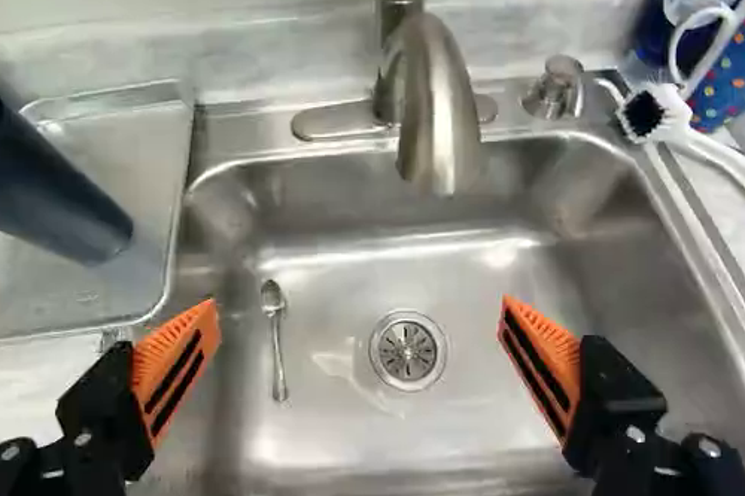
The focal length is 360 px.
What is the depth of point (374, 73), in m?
0.486
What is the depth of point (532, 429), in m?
0.467
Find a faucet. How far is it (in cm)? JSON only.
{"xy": [422, 94], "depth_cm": 20.1}
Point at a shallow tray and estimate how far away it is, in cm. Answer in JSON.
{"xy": [8, 291], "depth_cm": 36.7}
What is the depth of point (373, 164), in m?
0.456
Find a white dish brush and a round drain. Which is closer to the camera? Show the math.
White dish brush: at (654, 113), depth: about 38.8 cm
Round drain: at (409, 347), depth: about 53.1 cm
Compare the depths: 38.8 < 53.1
Closer: white dish brush
